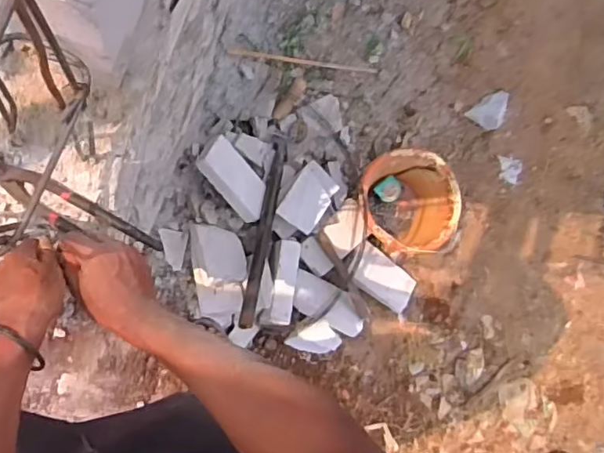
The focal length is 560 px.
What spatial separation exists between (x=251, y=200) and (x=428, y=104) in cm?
60.8

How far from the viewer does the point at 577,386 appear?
1632mm

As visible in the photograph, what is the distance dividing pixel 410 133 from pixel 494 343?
62.9cm

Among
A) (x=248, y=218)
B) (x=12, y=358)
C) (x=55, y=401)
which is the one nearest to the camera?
(x=12, y=358)

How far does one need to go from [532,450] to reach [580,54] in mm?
1113

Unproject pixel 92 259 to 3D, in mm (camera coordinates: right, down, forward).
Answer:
(-202, 32, 535)

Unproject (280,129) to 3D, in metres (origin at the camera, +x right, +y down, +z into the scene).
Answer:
(-0.057, -0.251, 1.465)

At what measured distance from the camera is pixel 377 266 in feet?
4.770

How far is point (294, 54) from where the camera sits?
1.493m

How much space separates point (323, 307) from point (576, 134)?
0.903m

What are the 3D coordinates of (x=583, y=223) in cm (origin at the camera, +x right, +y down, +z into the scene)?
(80.1, -0.7, 163.9)

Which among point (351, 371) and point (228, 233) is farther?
point (351, 371)

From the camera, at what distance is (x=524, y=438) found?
1.577m

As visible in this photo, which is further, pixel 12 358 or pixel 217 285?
pixel 217 285

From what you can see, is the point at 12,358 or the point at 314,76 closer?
the point at 12,358

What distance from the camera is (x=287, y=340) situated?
4.702 ft

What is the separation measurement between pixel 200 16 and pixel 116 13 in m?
0.524

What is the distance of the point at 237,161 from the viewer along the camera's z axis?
132.0cm

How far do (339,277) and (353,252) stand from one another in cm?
7.2

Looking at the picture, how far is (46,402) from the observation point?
114.9 centimetres

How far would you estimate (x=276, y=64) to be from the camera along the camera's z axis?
146.6 centimetres

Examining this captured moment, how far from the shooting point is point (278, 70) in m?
1.439

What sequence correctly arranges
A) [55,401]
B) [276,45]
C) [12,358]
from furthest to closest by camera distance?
1. [276,45]
2. [55,401]
3. [12,358]
